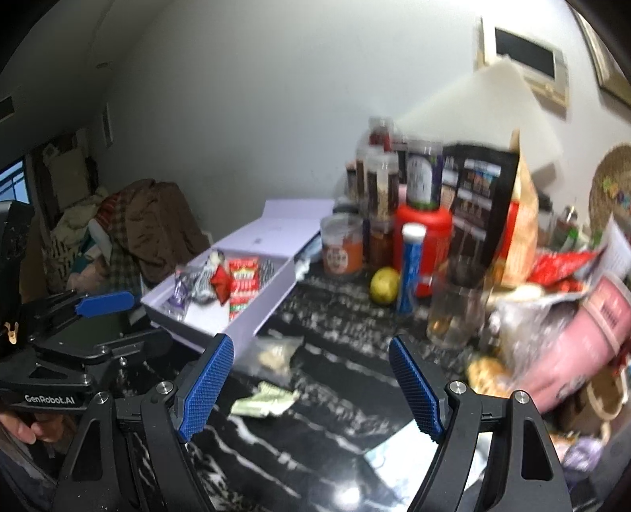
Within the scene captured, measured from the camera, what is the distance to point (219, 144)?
0.80m

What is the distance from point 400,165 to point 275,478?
52.0cm

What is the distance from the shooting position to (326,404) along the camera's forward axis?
253mm

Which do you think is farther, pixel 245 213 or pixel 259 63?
pixel 245 213

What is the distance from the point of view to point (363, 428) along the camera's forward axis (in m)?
0.22

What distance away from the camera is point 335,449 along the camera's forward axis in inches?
7.86

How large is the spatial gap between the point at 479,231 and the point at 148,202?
1063 millimetres

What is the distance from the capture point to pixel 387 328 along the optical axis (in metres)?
0.36

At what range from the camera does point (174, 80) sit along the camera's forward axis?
0.75 m

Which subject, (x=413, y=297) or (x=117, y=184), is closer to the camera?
(x=413, y=297)

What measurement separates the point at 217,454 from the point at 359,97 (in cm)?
72.6

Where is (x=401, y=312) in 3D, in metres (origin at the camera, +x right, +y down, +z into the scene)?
(0.141, 0.091, 0.375)

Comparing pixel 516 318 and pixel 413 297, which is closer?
pixel 516 318

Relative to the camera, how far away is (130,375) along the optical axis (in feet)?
0.92

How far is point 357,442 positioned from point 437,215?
33.5 centimetres

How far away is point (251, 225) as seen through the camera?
65.3 cm

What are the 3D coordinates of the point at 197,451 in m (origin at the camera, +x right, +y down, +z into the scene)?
(-0.137, 0.224, 0.190)
